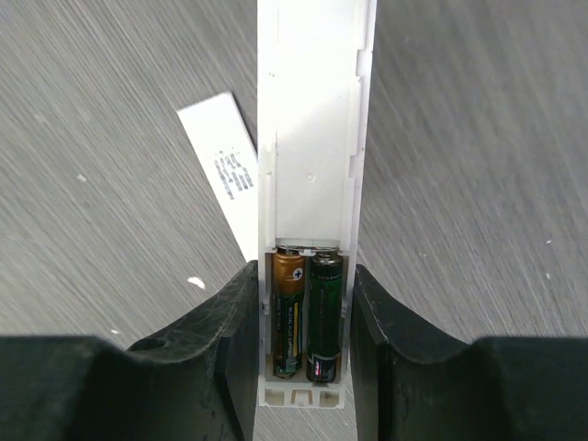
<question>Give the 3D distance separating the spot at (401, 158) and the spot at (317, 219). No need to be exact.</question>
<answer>Approximately 111 millimeters.</answer>
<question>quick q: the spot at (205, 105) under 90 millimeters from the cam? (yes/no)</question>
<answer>No.</answer>
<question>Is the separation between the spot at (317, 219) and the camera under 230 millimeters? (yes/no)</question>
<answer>Yes.</answer>
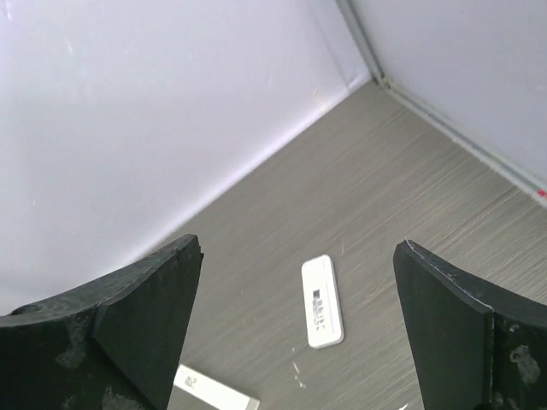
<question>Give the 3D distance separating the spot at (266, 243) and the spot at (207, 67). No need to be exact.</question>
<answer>Approximately 346 millimeters.</answer>
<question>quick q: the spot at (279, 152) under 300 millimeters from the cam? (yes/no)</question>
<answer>No.</answer>
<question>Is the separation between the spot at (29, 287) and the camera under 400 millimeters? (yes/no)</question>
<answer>No.</answer>
